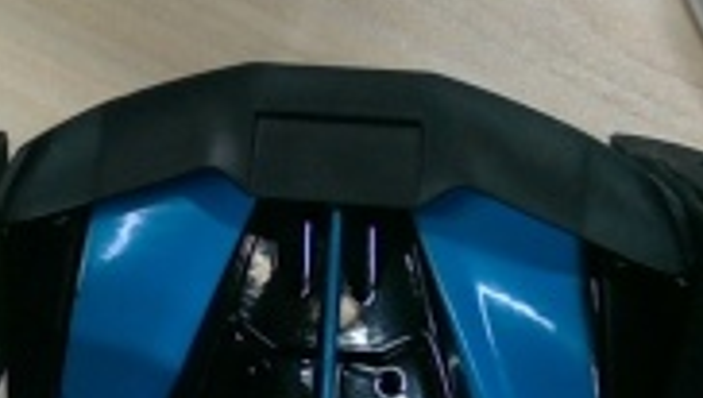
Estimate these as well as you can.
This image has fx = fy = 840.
[INFO] true distance the spot at 264,1 to the spot at 446,264: 62 mm
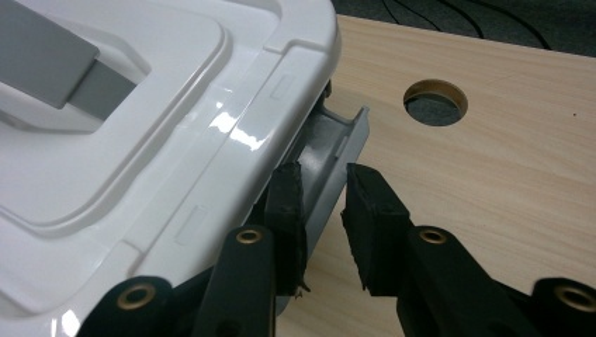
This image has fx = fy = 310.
[INFO] true distance the spot at 450,207 to the spot at 432,174: 26 mm
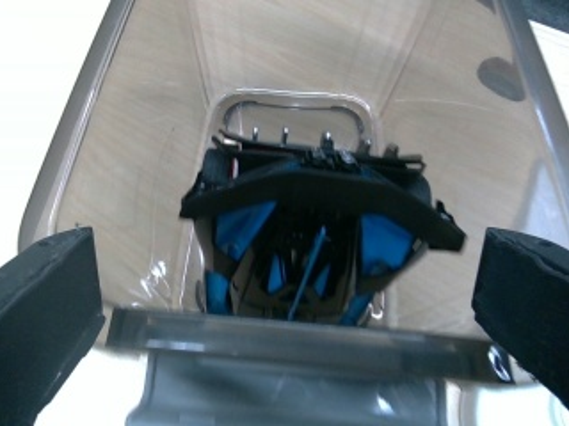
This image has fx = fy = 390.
[INFO] true distance the bin @ 143,134 to the spot at 512,20: 234 mm
